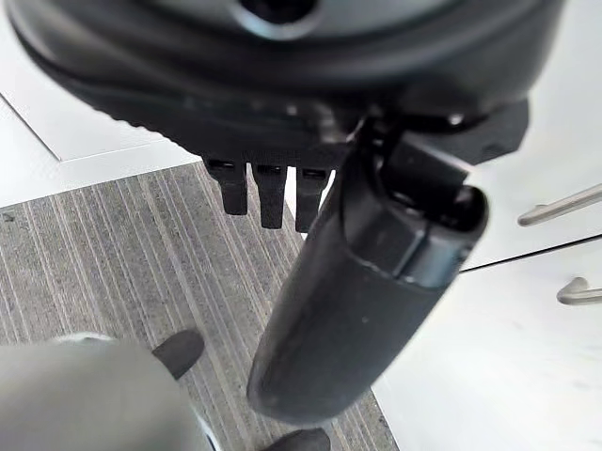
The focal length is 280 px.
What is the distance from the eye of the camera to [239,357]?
0.59 meters

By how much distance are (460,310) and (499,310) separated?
0.164 feet

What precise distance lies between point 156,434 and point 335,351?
203mm

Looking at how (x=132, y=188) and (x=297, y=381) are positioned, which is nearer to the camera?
(x=297, y=381)

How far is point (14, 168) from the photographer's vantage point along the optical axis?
46.9cm

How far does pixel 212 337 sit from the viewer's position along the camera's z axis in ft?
1.94

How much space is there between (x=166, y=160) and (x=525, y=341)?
0.69m

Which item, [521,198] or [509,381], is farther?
[509,381]

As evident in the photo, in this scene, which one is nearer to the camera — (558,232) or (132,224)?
(558,232)

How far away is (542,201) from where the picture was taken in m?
0.20

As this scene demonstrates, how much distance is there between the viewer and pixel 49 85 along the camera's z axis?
14.47 inches

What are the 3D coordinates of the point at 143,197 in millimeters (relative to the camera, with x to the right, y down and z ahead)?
(-376, -81, 631)

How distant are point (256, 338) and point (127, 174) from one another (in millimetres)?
452

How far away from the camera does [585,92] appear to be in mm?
155

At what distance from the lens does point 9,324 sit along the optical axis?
502 millimetres

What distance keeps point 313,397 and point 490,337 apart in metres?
0.28

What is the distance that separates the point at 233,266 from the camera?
25.43 inches

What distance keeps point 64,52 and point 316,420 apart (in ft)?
0.34

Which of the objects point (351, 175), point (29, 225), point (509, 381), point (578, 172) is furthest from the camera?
point (29, 225)

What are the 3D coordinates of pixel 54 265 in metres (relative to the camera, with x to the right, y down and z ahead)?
(-0.499, 0.059, 0.547)

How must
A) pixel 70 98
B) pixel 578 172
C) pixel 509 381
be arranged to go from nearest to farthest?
pixel 578 172
pixel 509 381
pixel 70 98

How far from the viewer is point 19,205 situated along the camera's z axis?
0.56 m

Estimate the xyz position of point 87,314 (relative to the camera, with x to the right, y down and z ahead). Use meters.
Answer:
(-0.430, 0.151, 0.541)
